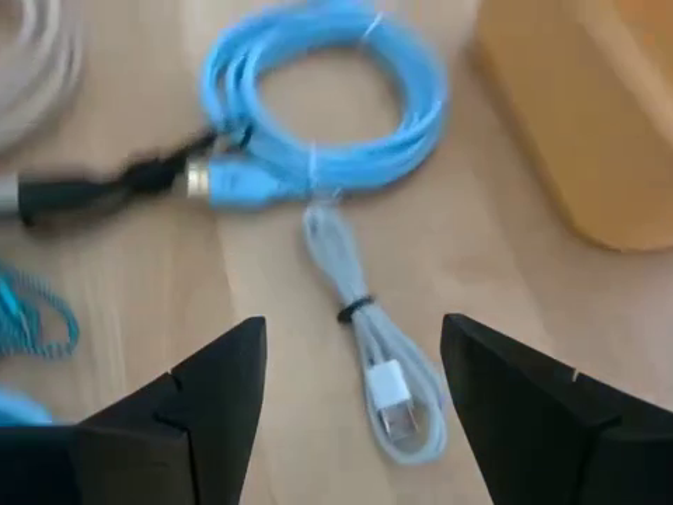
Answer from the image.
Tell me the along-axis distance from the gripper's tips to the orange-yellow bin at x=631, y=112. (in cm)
9.4 cm
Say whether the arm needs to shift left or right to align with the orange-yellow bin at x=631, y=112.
right
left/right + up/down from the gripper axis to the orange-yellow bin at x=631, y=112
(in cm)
11.9 cm right, 4.5 cm up
